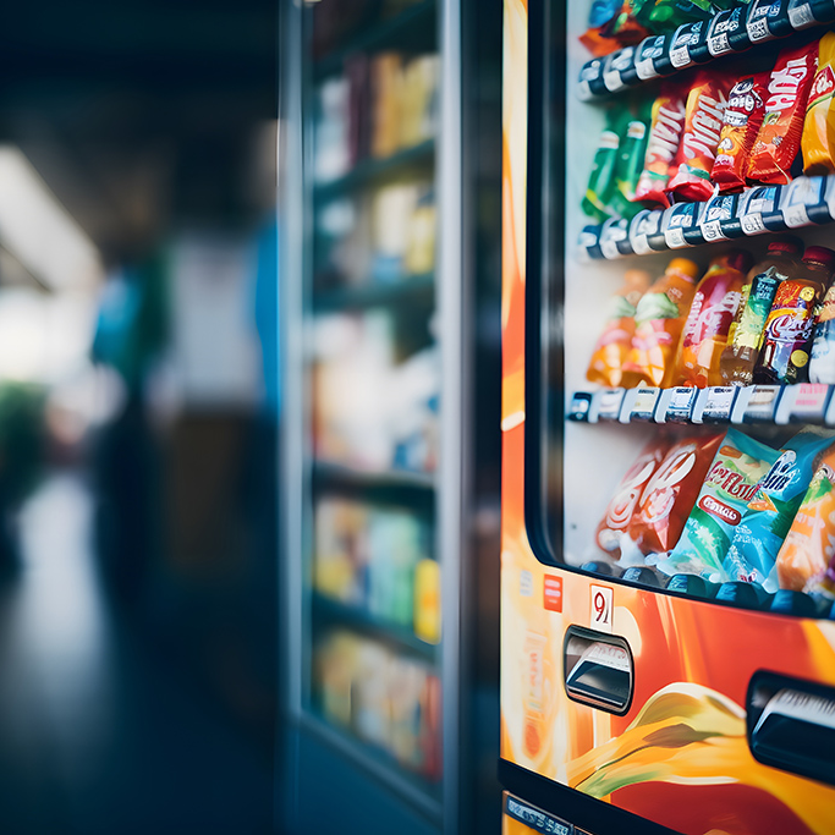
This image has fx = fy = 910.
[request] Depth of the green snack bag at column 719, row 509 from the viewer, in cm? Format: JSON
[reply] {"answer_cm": 121.4}
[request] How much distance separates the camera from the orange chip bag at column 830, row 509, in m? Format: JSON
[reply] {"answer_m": 1.094}
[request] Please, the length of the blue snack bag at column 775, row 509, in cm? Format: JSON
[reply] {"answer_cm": 21.7}
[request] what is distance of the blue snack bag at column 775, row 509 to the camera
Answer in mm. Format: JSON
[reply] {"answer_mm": 1168}
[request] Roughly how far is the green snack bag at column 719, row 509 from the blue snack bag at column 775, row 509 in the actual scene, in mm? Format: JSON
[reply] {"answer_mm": 75}
